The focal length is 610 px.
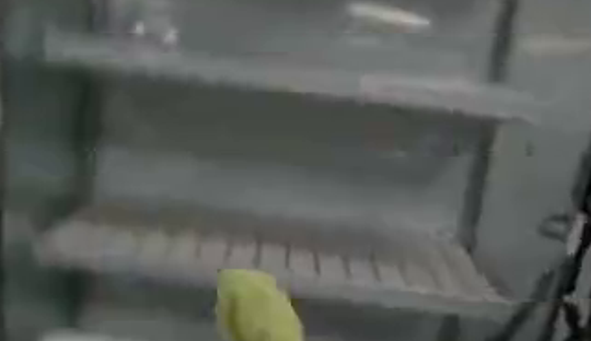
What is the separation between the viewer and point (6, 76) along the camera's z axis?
3.134ft

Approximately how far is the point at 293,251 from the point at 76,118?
0.559m

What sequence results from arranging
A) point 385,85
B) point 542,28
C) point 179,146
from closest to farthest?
point 385,85 < point 542,28 < point 179,146

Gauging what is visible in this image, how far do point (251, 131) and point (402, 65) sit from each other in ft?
1.258

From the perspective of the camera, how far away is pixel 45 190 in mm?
1152

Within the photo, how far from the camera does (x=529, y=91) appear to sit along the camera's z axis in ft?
4.040

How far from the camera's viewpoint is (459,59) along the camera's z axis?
1.476 meters

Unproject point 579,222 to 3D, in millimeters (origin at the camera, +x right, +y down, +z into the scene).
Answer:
(449, 85, 998)

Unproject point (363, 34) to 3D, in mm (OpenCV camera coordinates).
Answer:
(153, -310, 1456)

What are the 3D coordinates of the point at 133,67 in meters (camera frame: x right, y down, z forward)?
(-0.277, -0.174, 1.038)

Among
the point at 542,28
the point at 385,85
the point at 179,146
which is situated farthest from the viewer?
the point at 179,146

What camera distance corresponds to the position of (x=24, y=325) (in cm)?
110.8

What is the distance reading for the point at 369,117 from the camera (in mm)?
1439

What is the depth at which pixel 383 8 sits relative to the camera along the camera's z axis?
145.0 cm

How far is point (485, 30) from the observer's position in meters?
1.469

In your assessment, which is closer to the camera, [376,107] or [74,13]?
[74,13]

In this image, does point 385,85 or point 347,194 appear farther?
point 347,194

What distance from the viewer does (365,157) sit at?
1.453m

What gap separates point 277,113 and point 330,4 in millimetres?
274

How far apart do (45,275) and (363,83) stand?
0.728 metres

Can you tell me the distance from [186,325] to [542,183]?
86.1 cm

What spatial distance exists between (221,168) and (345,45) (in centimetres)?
40.4

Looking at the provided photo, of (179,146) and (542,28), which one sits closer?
(542,28)
